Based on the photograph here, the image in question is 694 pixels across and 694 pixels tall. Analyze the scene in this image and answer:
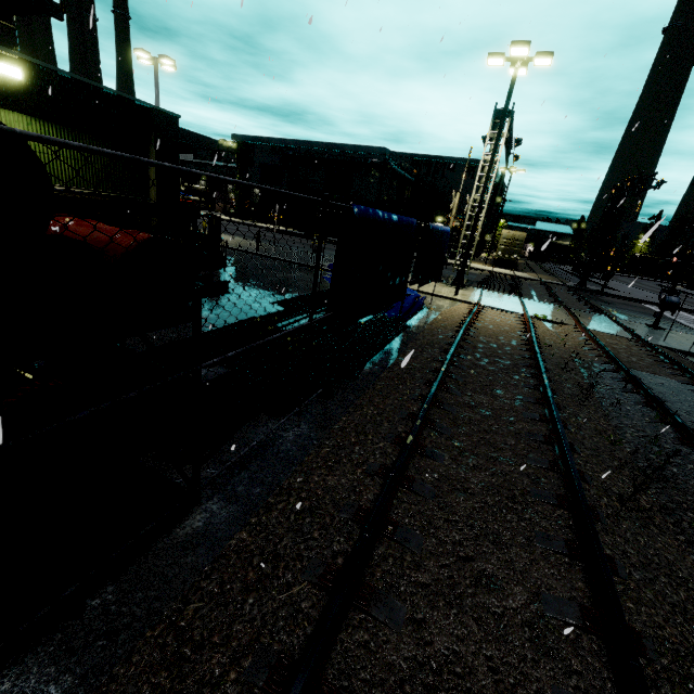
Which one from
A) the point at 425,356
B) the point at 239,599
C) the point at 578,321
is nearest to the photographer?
the point at 239,599

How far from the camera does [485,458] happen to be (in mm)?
4918

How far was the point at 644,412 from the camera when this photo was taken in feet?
24.0

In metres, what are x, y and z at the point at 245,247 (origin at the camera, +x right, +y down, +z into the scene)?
(-6.47, -6.33, 22.14)

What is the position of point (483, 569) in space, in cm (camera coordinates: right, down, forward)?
(128, 209, 326)

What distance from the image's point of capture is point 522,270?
4128 cm

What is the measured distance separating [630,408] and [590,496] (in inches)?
169

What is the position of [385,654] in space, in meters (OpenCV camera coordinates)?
(0.28, 2.21, 2.50)

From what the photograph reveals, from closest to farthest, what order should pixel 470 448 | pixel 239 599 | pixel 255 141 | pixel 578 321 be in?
pixel 239 599, pixel 470 448, pixel 578 321, pixel 255 141

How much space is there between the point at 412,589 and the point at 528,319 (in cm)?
1312

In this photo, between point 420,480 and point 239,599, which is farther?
point 420,480

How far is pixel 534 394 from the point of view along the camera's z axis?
7.28m

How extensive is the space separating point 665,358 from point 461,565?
42.1 ft

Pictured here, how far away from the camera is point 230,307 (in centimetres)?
1026

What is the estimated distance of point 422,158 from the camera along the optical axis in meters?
65.4

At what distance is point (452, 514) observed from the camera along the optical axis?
3840mm

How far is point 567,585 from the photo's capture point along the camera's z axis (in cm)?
324

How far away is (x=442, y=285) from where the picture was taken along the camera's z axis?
1995 centimetres

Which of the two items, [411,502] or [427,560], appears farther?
[411,502]

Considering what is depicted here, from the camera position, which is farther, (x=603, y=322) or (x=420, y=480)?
(x=603, y=322)

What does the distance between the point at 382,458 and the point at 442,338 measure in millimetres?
6212

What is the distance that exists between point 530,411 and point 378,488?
398 centimetres

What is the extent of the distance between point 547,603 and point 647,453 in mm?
4437
